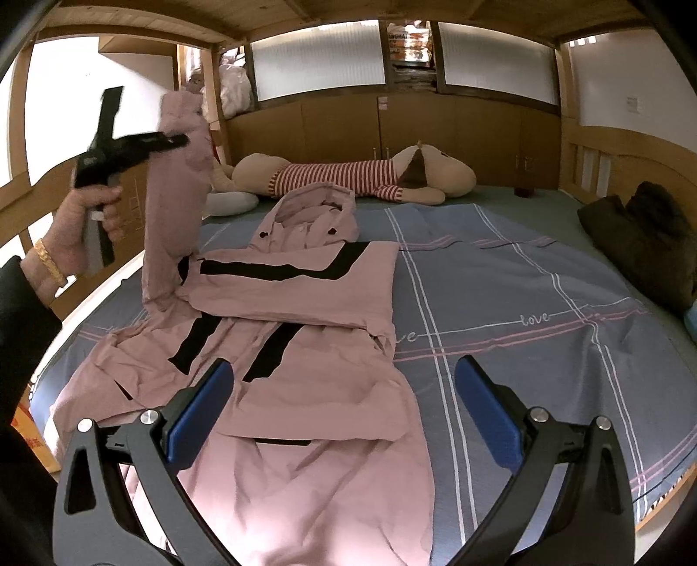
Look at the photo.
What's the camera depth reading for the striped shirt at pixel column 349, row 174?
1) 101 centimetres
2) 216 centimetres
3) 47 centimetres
1

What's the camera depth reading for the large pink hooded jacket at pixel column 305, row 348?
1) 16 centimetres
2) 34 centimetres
2

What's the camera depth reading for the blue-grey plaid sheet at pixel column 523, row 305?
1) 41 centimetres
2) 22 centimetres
1

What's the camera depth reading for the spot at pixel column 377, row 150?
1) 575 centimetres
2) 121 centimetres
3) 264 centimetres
2

